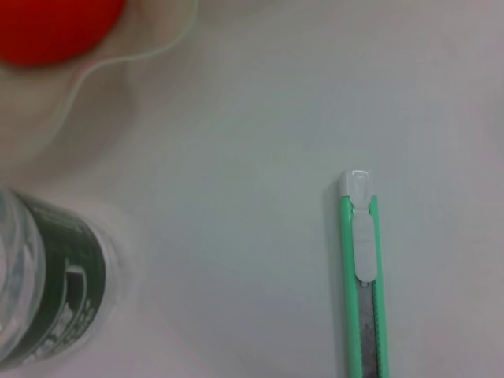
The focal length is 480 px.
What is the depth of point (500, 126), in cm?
22.0
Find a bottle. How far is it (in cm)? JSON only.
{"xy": [60, 264], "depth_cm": 14.5}
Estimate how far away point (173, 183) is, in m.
0.22
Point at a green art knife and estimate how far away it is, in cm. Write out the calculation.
Pixel: (363, 272)
Edge pixels: (344, 275), (382, 273)
Size in the image = √((382 − 344)² + (275 − 273)²) = 38 px
Real size ≈ 1.5 cm
Distance from the camera = focal length × real size ÷ size in the image = 480 × 1.5 ÷ 38 = 18.9 cm
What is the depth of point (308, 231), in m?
0.21
